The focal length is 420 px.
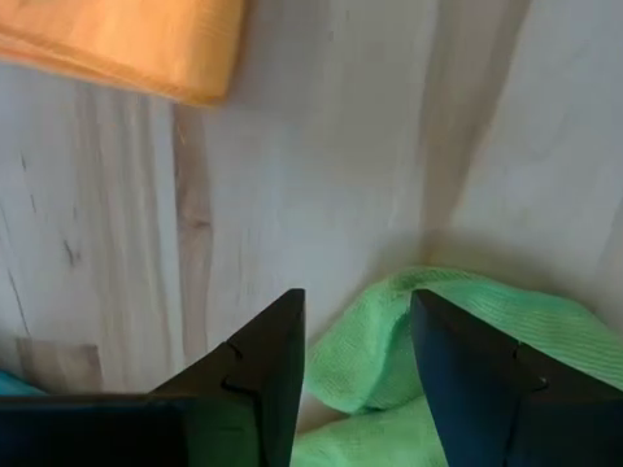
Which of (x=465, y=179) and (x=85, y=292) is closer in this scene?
(x=465, y=179)

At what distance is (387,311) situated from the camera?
0.156m

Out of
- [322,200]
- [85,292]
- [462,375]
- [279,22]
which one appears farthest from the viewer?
[85,292]

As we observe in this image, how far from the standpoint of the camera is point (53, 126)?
0.551ft

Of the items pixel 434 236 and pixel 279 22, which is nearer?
pixel 279 22

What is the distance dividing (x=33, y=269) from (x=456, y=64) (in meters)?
0.199

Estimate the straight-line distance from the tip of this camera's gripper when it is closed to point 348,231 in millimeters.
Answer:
65

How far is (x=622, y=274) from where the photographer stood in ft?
0.539

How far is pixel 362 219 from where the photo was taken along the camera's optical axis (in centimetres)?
16.8

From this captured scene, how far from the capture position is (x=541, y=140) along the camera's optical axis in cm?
14.9

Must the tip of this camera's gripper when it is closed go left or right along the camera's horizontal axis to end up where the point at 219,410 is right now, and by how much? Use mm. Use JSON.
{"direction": "left", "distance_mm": 23}

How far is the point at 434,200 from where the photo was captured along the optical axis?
16.2 centimetres

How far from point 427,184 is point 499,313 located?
54 mm

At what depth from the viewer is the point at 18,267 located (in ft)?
0.640

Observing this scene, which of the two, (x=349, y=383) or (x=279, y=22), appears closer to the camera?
(x=279, y=22)

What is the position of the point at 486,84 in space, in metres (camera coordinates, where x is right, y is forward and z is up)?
(0.061, 0.144, 0.052)

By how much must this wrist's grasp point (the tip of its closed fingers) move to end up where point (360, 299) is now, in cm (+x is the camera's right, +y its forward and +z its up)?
(0.6, 6.4, -0.7)

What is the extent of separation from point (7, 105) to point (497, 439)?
198mm

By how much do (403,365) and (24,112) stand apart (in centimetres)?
18.0

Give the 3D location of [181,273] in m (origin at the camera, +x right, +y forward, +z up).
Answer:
(-0.057, 0.187, -0.017)

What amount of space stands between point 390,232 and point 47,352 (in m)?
0.180

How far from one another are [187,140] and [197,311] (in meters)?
0.078

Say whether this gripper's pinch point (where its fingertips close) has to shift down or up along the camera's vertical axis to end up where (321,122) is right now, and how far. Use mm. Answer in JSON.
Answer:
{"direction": "up", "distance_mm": 61}

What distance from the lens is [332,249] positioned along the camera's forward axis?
174mm

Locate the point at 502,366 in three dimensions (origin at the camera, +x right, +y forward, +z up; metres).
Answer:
(0.030, 0.065, -0.021)

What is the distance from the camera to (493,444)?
0.213 feet

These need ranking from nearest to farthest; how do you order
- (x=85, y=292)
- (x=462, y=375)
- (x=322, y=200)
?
(x=462, y=375), (x=322, y=200), (x=85, y=292)
